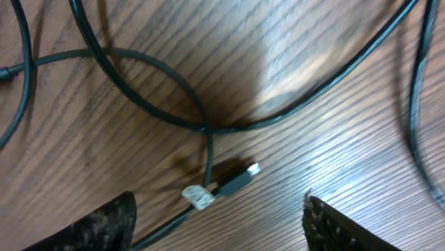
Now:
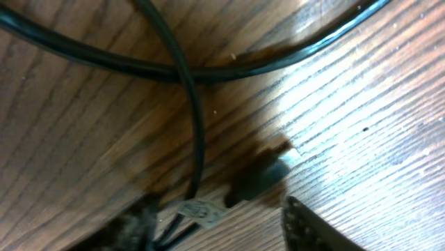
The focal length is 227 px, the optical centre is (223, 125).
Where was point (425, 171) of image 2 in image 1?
[351, 200]
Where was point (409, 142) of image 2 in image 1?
[337, 179]
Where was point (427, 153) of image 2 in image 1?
[349, 187]
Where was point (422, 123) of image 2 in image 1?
[342, 167]
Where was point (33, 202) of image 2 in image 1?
[100, 194]
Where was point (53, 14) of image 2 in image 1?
[146, 93]
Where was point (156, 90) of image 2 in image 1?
[189, 134]
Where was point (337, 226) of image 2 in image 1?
[296, 236]
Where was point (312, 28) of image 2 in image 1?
[274, 110]
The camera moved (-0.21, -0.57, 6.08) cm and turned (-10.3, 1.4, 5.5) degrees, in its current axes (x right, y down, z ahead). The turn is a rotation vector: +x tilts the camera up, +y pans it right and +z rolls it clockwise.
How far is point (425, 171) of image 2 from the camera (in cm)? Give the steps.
Same point in image 1: (351, 200)
Lens distortion: small
Without the rotation = (351, 200) rotated by (10.3, -1.4, -5.5) degrees = (344, 145)
Disparity in x = 344 − 425 = -81 px
Pixels from centre = 344 − 223 = 121 px
Depth = (focal length × move right − pixels from centre × move ahead) / disparity = (227 × (-0.21) − 121 × 6.08) / (-81) = (-47.67 − 735.68) / (-81) = -783.35 / (-81) = 9.7 cm
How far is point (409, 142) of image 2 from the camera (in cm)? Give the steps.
Same point in image 1: (337, 179)
Lens distortion: small
Without the rotation = (337, 179) rotated by (10.3, -1.4, -5.5) degrees = (330, 126)
Disparity in x = 330 − 409 = -79 px
Pixels from centre = 330 − 223 = 107 px
Depth = (focal length × move right − pixels from centre × move ahead) / disparity = (227 × (-0.21) − 107 × 6.08) / (-79) = (-47.67 − 650.56) / (-79) = -698.23 / (-79) = 8.8 cm
